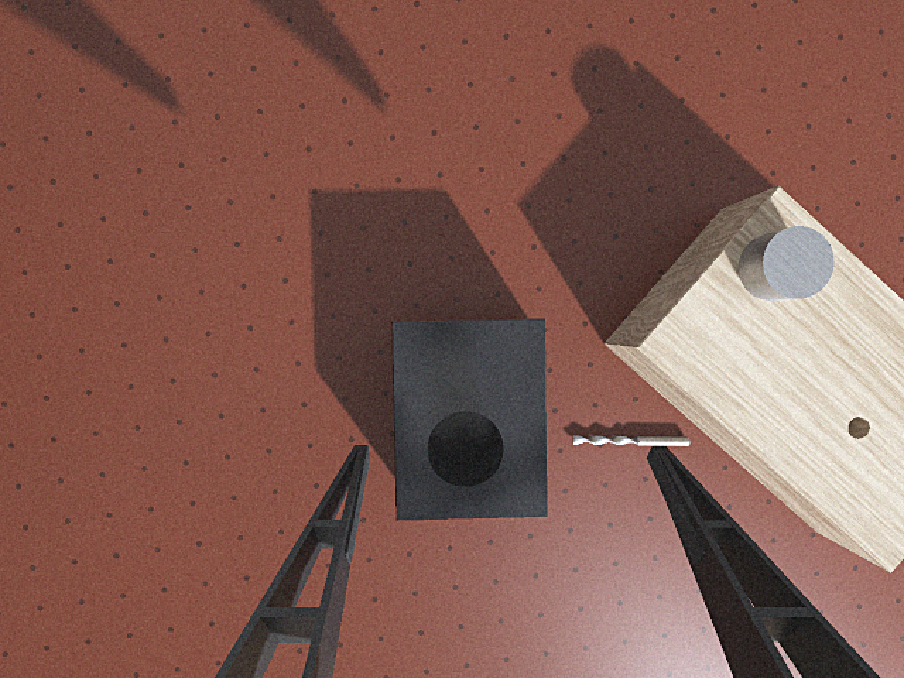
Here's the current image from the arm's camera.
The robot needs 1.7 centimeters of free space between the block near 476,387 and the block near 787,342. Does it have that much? yes
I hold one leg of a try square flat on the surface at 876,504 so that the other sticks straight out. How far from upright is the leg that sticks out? 0°
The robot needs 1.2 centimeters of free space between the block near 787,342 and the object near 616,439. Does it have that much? no
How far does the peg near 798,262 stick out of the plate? 1.2 centimeters
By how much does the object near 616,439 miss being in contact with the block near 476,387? 1.9 centimeters
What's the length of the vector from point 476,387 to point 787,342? 12.0 centimeters
